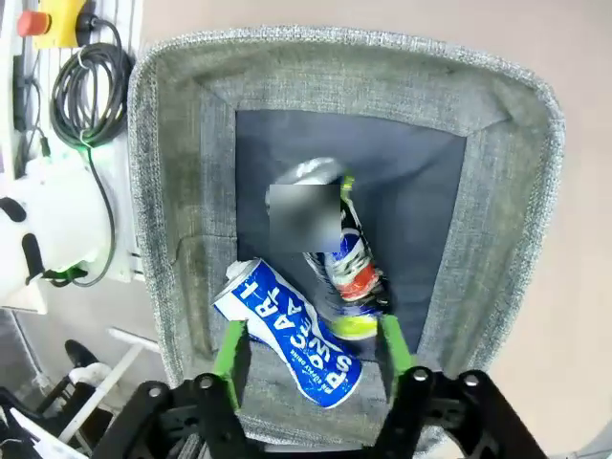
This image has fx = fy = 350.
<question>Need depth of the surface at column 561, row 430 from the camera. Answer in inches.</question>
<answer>11.7</answer>
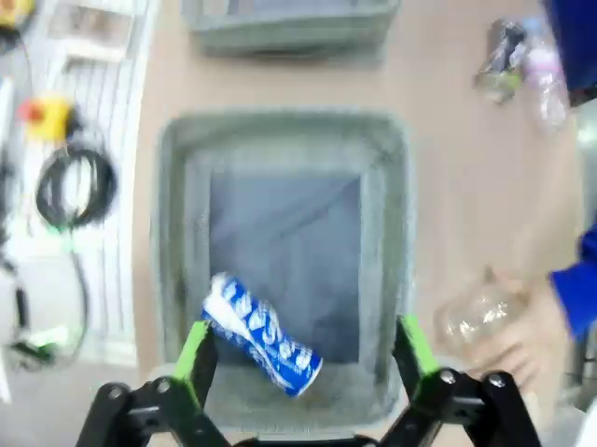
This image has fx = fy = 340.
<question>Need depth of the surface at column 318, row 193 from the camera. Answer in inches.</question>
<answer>13.8</answer>
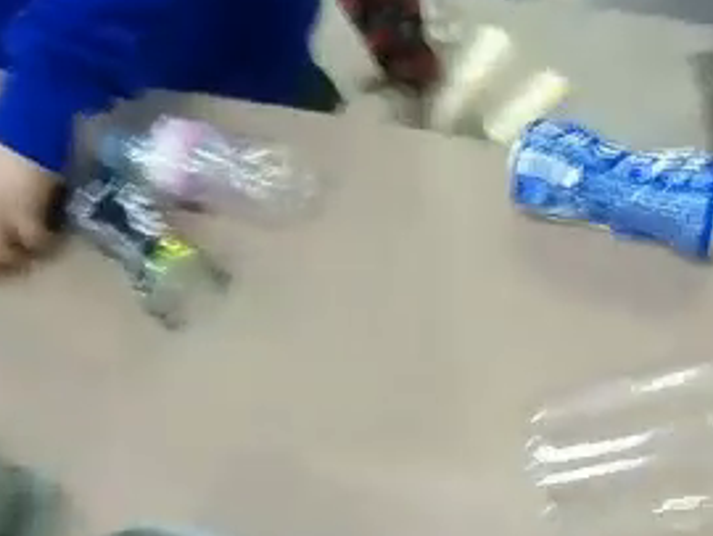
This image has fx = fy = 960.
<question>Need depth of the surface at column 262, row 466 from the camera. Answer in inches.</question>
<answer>20.8</answer>
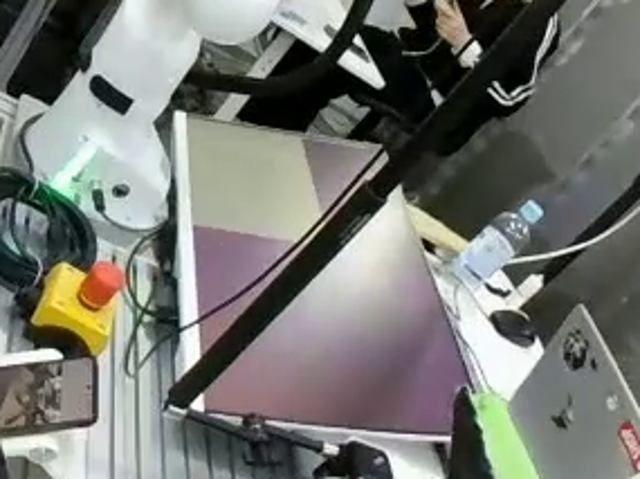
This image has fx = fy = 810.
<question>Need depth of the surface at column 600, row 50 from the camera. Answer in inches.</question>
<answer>135.0</answer>
